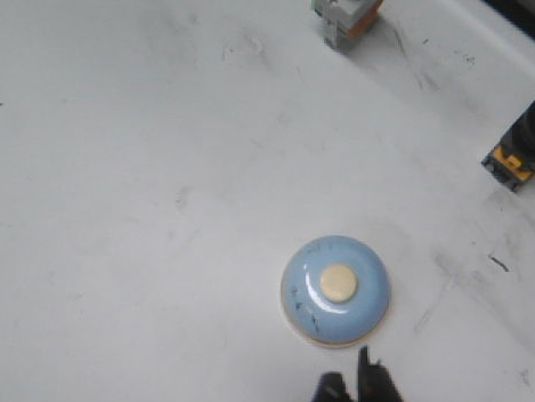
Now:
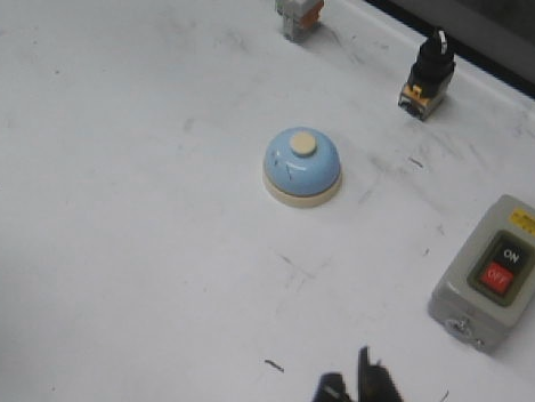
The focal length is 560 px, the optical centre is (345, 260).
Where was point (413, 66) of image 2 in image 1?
[513, 127]
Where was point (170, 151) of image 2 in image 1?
[154, 242]
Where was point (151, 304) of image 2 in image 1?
out of view
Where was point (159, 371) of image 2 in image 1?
out of view
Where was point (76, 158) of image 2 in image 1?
[24, 254]
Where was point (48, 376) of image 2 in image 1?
out of view
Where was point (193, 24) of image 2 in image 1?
[189, 17]
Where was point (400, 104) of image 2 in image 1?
[485, 163]
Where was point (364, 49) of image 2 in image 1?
[439, 63]
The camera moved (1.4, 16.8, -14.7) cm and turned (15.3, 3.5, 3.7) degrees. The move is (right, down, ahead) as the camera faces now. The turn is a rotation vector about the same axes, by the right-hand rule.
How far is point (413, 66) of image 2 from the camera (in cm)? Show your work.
Same point in image 1: (513, 127)
Lens distortion: small
Without the rotation = (513, 127) rotated by (-15.3, -3.5, -3.7) degrees = (468, 271)
Parallax in y = 271 − 66 = 205 px
Pixels from centre = 271 − 260 = 11 px
Depth = (focal length × move down − pixels from centre × move ahead) ÷ parallax = (560 × 16.8 − 11 × (-14.7)) ÷ 205 = (9408 − (-161.7)) ÷ 205 = 9569.7 ÷ 205 = 46.7 cm
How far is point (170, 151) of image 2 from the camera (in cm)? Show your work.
Same point in image 1: (154, 242)
Lens distortion: small
Without the rotation = (154, 242) rotated by (-15.3, -3.5, -3.7) degrees = (112, 410)
Parallax in y = 410 − 151 = 259 px
Pixels from centre = 410 − 260 = 150 px
Depth = (focal length × move down − pixels from centre × move ahead) ÷ parallax = (560 × 16.8 − 150 × (-14.7)) ÷ 259 = (9408 − (-2205)) ÷ 259 = 11613 ÷ 259 = 44.8 cm
